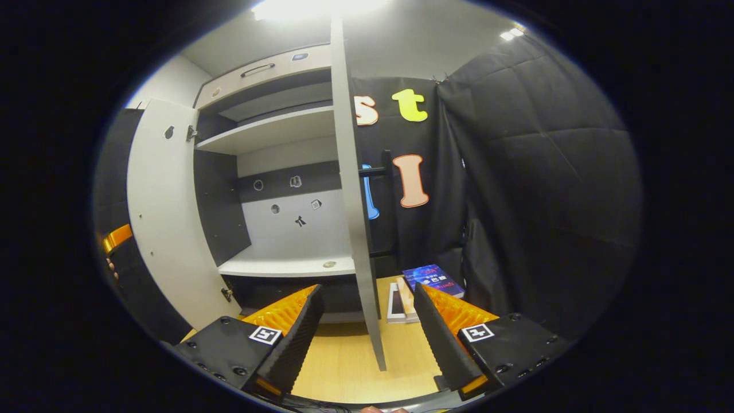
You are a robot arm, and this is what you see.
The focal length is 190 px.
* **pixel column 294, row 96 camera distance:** 48 centimeters
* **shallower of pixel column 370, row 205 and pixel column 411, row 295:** Pixel column 411, row 295
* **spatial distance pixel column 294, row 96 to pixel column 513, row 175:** 89 centimeters
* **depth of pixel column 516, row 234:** 61 centimeters
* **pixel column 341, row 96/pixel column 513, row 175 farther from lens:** Pixel column 513, row 175
